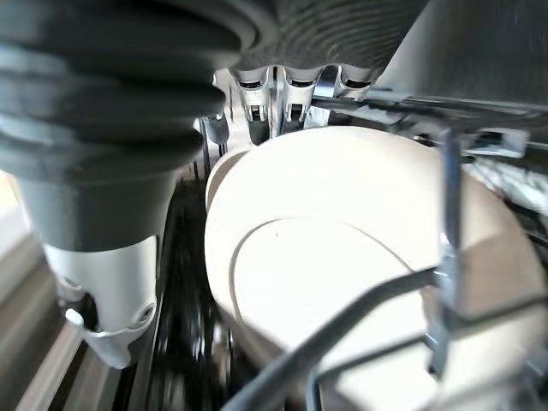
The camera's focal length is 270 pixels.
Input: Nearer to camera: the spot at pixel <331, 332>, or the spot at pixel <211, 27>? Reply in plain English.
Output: Measured from the camera, the closer of the spot at pixel <331, 332> and the spot at pixel <211, 27> is the spot at pixel <211, 27>.
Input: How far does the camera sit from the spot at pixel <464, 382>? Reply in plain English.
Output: The spot at pixel <464, 382> sits 10.8 cm from the camera.
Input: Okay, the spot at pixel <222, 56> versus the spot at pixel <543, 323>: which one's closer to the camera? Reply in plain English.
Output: From the camera's viewpoint, the closer of the spot at pixel <222, 56> and the spot at pixel <543, 323> is the spot at pixel <222, 56>.
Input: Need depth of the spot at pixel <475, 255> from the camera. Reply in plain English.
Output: From where the picture was taken, the spot at pixel <475, 255> is about 9.6 cm away.
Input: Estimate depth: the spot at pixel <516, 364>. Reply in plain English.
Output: The distance between the lens and the spot at pixel <516, 364> is 9.9 cm.
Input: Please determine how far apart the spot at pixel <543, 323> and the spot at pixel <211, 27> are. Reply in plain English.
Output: Measured point to point, the spot at pixel <543, 323> and the spot at pixel <211, 27> are 13.9 cm apart.
